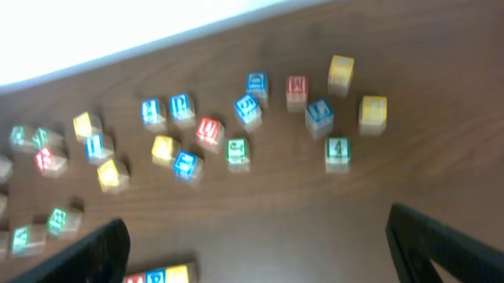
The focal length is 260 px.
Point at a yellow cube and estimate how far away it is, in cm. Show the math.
Pixel: (342, 63)
Opposite edges: (337, 94), (343, 57)
Span in the image = √((343 - 337)² + (94 - 57)²) = 37 px
Physical span ≈ 5.6 cm
Depth = focal length × physical span / span in the image = 260 × 5.6 / 37 = 39.4 cm
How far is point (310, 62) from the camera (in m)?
0.421
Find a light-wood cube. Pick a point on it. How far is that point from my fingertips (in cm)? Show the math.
Where the fingertips would meet: at (248, 234), depth ≈ 9.5 cm
Light-wood cube: at (373, 104), depth ≈ 34.8 cm
Ahead = object depth - fingertip depth = 34.8 - 9.5 = 25.3 cm
Right of the fingertips ≈ 17.0 cm
Down from the fingertips ≈ -8.3 cm
Total distance = √(ahead² + right² + down²) = √(25.3² + 17.0² + (-8.3)²) = 31.6 cm
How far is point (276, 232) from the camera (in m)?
0.352
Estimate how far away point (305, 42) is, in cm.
43.5
